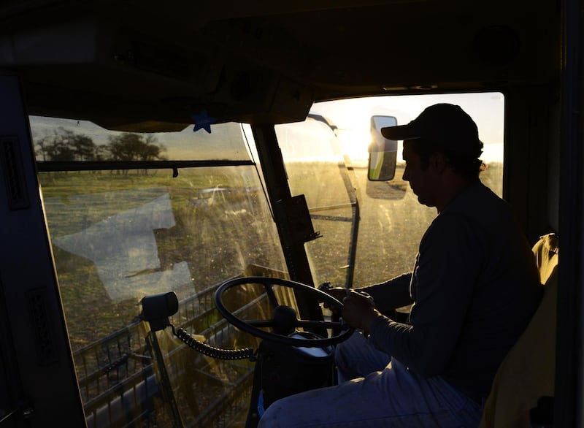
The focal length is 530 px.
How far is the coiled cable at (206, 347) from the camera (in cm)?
204.5
